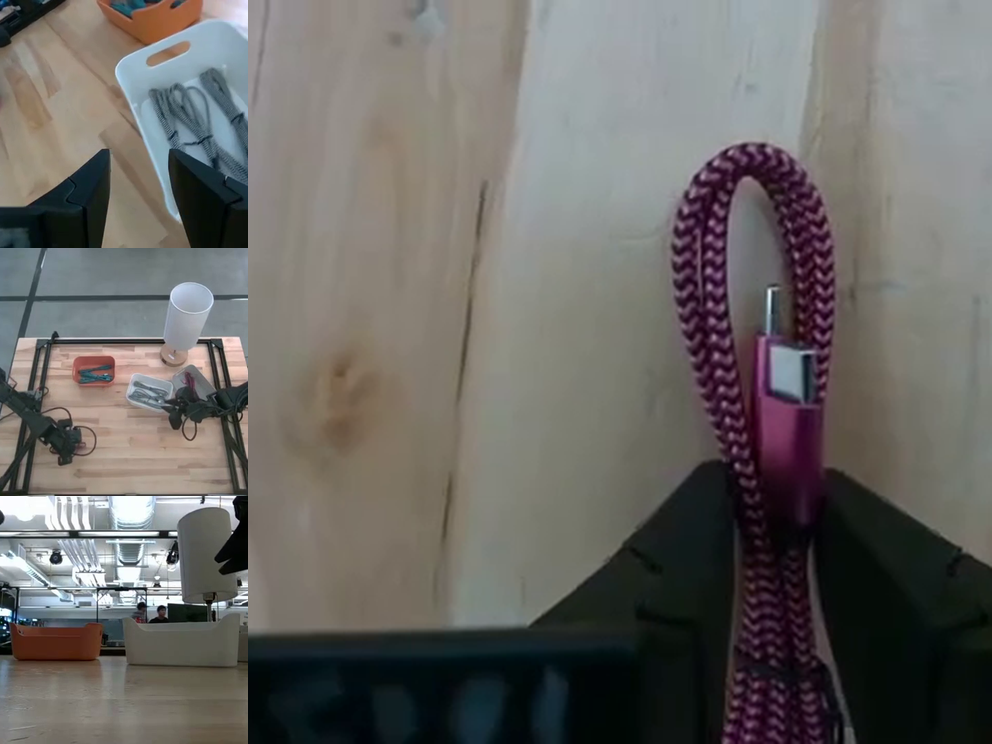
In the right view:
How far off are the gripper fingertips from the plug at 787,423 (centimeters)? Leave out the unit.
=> 2.3
